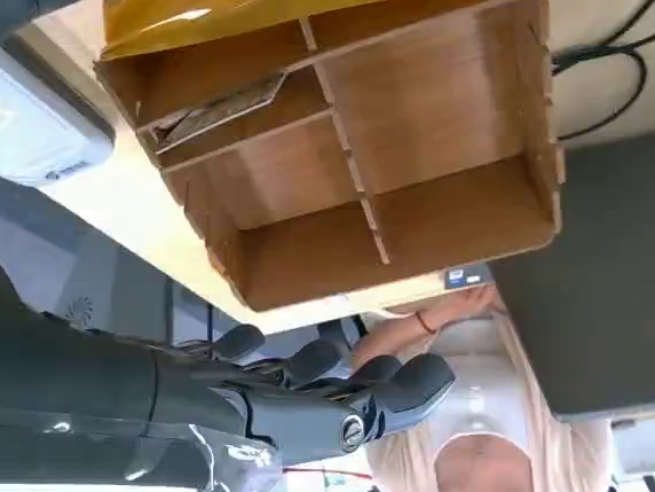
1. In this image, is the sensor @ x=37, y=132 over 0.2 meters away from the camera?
yes
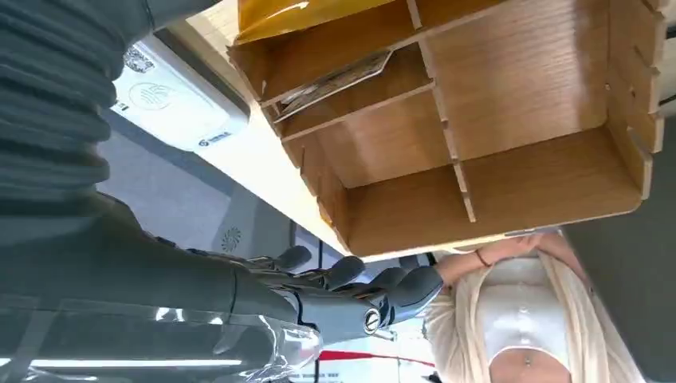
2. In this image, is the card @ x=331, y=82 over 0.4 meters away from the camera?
no
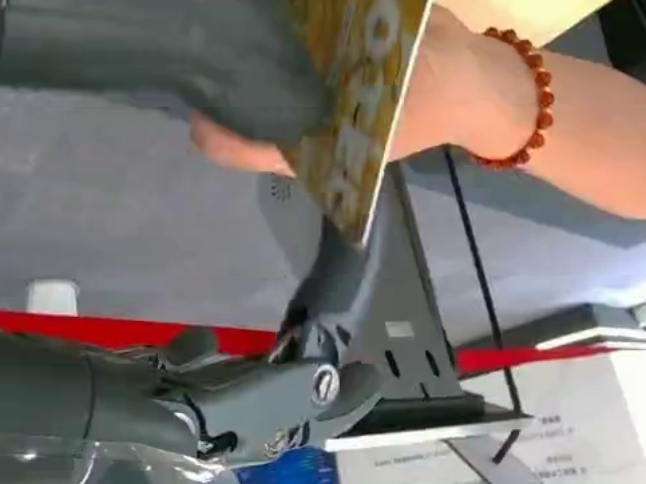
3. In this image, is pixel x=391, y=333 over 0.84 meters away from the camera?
yes
